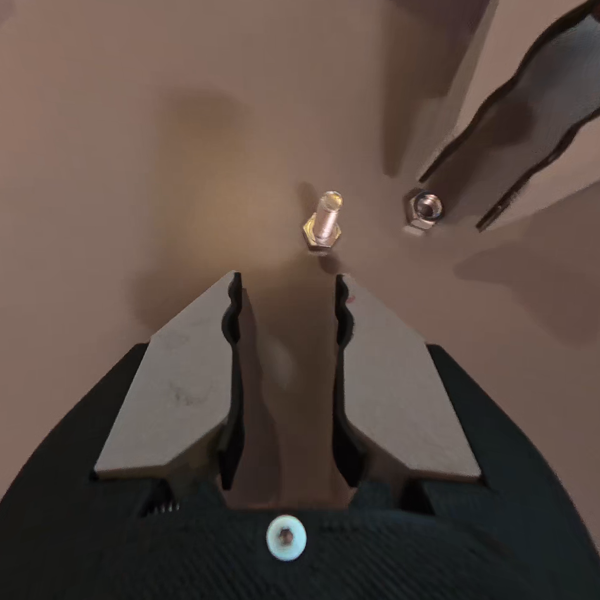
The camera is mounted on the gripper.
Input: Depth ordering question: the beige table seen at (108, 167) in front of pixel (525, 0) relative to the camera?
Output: nope
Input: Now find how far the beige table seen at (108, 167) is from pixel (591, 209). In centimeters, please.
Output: 25.1 centimeters
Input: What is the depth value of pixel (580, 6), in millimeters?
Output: 107 millimeters
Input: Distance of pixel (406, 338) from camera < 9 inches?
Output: yep
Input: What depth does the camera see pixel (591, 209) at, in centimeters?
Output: 18.1 centimeters
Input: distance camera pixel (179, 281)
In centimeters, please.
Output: 16.0 centimeters
